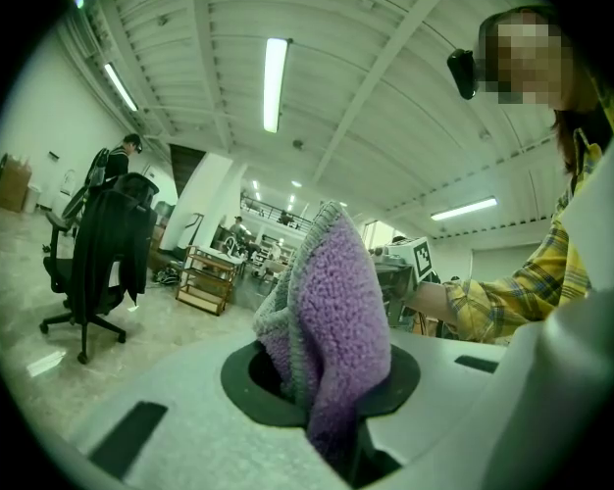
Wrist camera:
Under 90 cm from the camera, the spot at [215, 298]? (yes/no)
No

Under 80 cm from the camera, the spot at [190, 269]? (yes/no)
No

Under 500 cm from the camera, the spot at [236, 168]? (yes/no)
Yes

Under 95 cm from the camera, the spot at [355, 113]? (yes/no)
No

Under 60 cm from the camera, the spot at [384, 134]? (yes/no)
No

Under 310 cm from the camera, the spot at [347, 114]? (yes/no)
Yes

